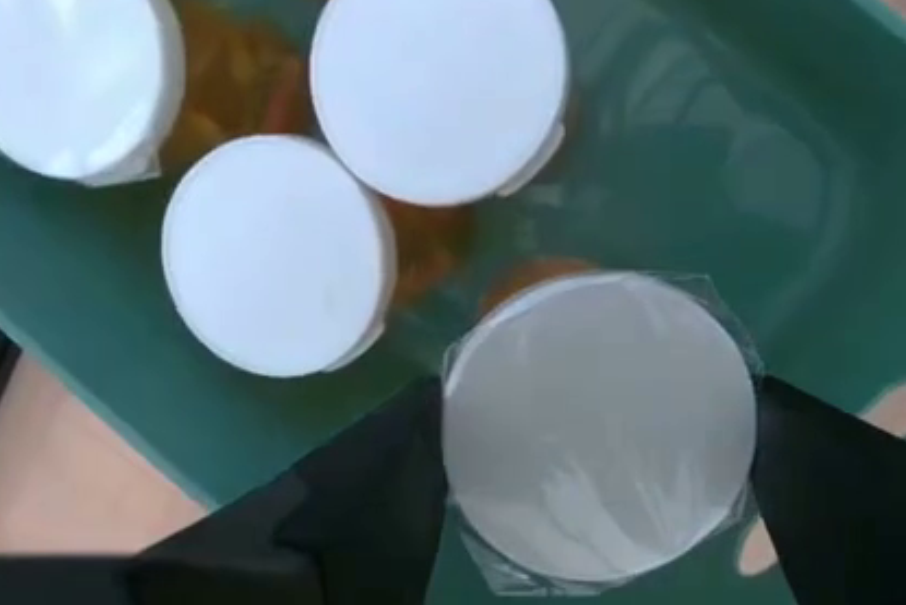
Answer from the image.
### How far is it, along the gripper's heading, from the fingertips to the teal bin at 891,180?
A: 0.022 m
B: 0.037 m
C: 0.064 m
C

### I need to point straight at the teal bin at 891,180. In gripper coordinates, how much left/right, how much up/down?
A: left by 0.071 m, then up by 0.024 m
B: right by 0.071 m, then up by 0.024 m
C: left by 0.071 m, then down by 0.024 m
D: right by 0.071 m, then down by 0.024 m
B

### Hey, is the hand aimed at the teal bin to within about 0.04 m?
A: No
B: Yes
A

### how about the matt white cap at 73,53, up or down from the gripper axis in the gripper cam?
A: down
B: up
B

